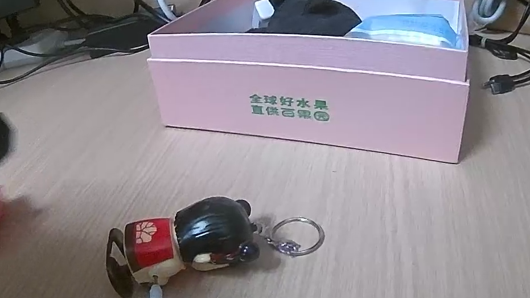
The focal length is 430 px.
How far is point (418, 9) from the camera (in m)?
0.348
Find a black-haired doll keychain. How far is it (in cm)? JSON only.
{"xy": [210, 233], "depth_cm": 16.7}
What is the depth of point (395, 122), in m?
0.227
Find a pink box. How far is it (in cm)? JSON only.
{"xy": [372, 95], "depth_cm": 22.1}
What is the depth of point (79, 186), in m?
0.239
